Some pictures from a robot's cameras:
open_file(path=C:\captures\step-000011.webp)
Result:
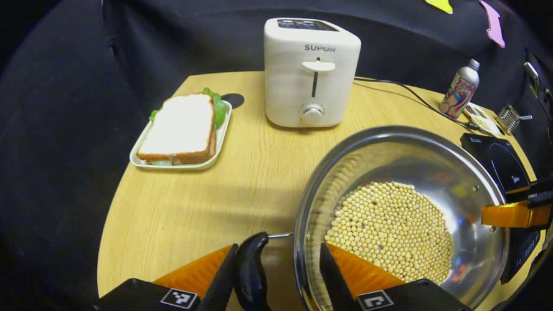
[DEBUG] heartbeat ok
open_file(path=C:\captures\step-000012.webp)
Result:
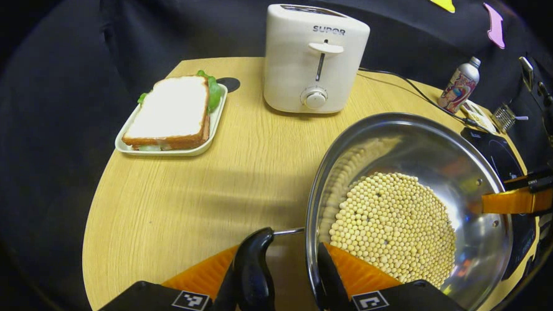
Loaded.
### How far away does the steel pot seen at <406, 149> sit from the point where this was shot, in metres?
0.19 meters.

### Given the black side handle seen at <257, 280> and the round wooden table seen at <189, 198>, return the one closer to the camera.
The black side handle.

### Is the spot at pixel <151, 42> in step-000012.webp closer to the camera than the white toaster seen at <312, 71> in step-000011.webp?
No.

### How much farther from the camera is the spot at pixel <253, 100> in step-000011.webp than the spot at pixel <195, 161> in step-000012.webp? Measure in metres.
0.12 meters.

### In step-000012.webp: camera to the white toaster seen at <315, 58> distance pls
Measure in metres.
0.19 meters.

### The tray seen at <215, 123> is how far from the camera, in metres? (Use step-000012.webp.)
0.23 meters.

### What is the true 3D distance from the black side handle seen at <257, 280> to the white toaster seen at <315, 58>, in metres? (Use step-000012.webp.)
0.22 meters.

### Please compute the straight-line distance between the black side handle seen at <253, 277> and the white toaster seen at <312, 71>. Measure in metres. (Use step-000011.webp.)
0.22 meters.

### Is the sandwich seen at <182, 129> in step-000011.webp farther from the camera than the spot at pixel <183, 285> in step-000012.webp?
Yes.

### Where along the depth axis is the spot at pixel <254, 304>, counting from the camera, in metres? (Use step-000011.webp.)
0.09 meters.

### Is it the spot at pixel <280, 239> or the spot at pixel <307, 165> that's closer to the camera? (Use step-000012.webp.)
The spot at pixel <280, 239>.

